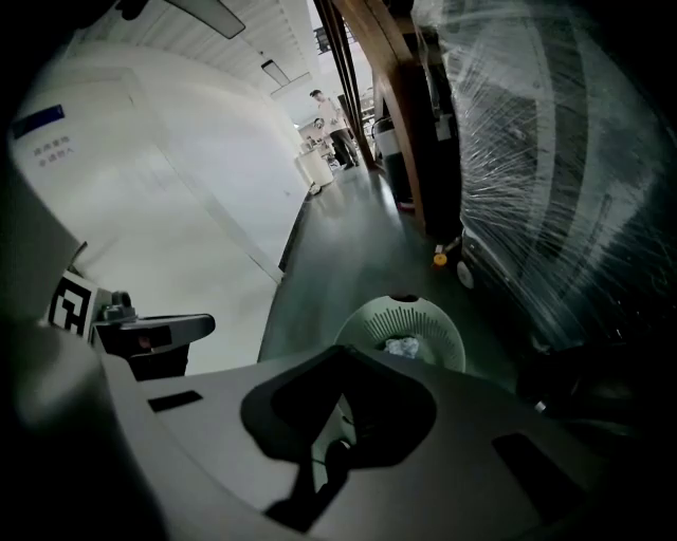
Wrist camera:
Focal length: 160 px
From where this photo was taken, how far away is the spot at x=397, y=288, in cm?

Around 80.2 centimeters.

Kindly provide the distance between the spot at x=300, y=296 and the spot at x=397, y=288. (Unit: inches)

Around 25.2 inches.

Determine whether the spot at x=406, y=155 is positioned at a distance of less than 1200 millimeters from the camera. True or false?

True.

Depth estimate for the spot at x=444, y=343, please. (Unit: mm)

Around 409 millimeters.

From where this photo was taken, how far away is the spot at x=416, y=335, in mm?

Around 570 millimeters.

